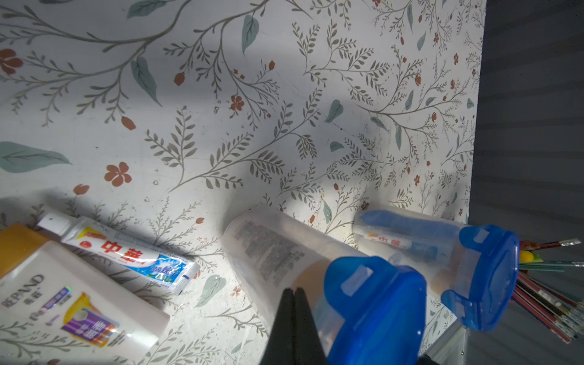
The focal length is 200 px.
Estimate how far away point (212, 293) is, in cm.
20.2
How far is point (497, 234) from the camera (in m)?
0.174
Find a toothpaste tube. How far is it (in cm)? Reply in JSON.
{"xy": [165, 268], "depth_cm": 17.0}
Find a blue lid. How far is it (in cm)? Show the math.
Location: (479, 309)
Opposite edges: (468, 326), (496, 226)
Apparent size = sqrt((496 - 468)^2 + (326 - 226)^2) = 104 px
Real size: about 8.4 cm
Depth = focal length * real size / apparent size = 200 * 8.4 / 104 = 16.2 cm
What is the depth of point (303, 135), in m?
0.229
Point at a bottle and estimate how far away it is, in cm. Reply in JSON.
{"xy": [57, 293], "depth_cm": 12.7}
